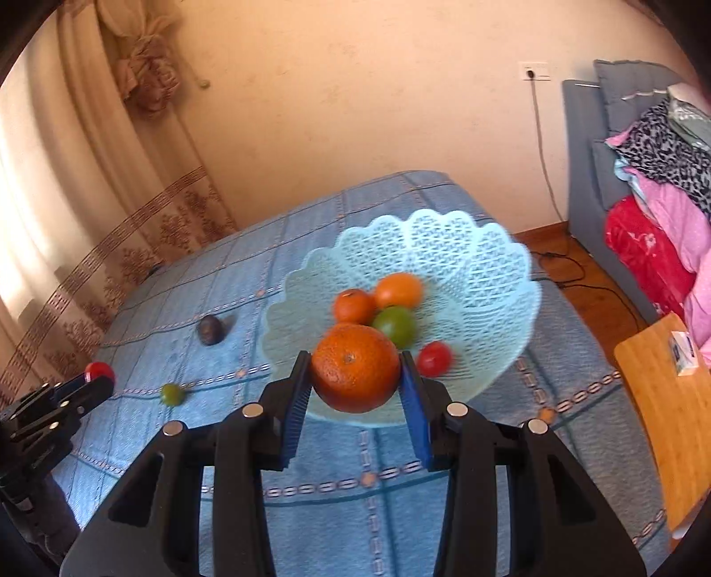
- Point column 194, row 218 is how far from the camera in centimetres? No need to be exact. Tell me briefly.
- About 104 centimetres from the camera.
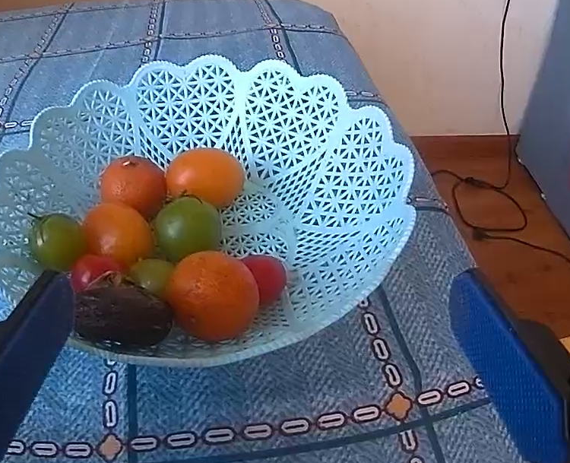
- Point column 284, row 414 is how far from the camera in centimetres? No need to be exact. Tell me briefly.
- About 19 centimetres from the camera.
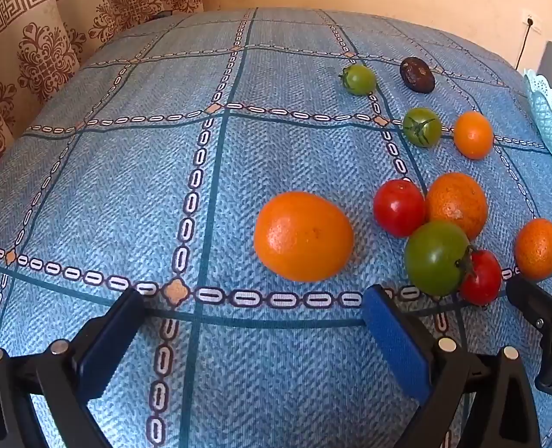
- Point column 275, row 289 is how far from the camera in centimetres? No need to be exact. Tell me briefly.
- About 11 centimetres from the camera.
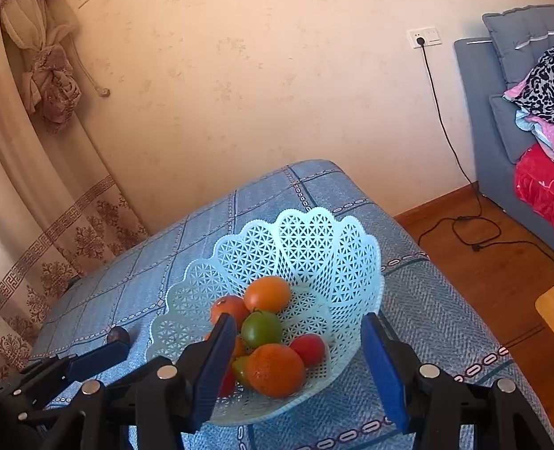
- Point column 432, row 72 is how far from the camera in centimetres? No need to be exact. Tell me briefly.
- About 99 centimetres from the camera.
